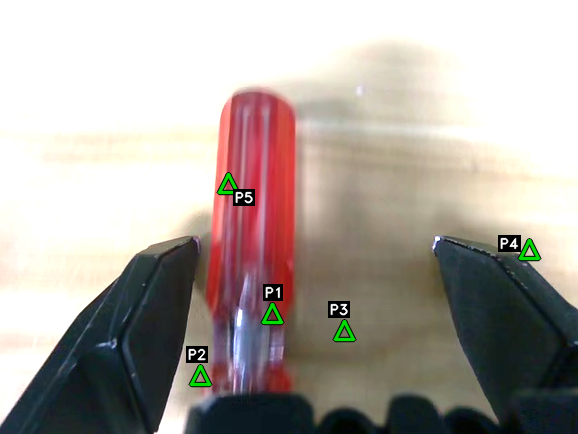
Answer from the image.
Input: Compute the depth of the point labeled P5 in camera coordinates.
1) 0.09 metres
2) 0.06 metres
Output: 1
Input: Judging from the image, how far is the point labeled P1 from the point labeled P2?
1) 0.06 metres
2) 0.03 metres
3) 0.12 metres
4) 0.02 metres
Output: 2
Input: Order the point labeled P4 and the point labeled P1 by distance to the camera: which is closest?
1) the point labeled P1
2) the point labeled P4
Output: 1
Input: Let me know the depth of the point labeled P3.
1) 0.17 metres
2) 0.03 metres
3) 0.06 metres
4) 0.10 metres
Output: 4
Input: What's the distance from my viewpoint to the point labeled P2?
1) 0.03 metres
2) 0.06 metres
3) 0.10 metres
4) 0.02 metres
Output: 3
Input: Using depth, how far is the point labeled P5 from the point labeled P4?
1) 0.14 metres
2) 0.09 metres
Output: 2
